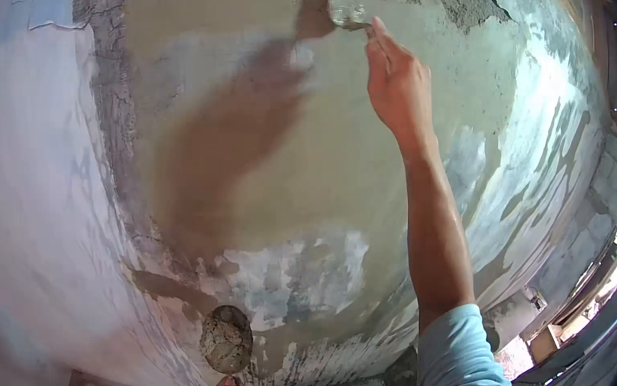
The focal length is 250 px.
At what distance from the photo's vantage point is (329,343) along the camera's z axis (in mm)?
956

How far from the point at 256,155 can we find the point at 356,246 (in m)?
0.357

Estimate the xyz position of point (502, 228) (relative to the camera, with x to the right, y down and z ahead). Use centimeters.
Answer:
(84.8, 14.8, 82.5)

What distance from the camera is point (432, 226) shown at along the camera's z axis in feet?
0.891

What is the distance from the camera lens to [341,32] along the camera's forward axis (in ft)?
1.085

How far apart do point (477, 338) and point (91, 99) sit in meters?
0.659

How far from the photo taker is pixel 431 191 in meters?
0.270

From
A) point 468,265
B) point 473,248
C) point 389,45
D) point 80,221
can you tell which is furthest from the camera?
point 473,248

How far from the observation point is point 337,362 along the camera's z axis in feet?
3.753

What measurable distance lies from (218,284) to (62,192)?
461 mm

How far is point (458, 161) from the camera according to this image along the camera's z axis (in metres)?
0.537

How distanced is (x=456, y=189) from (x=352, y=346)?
2.977 feet

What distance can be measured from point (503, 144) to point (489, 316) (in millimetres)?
1763

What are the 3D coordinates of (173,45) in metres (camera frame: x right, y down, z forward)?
(-0.192, -0.220, 0.279)

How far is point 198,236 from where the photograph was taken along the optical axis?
19.39 inches

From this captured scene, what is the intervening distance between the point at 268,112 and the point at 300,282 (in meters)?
0.465

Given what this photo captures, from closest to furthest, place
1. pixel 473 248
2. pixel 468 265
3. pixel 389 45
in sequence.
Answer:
pixel 389 45 → pixel 468 265 → pixel 473 248

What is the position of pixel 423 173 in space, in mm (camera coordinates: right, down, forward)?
(136, -22, 271)

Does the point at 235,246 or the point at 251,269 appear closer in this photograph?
the point at 235,246

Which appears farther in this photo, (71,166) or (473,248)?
(473,248)

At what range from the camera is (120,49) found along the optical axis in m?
0.248

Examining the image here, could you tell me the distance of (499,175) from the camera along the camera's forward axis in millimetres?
625

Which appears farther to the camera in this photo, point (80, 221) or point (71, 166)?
point (80, 221)
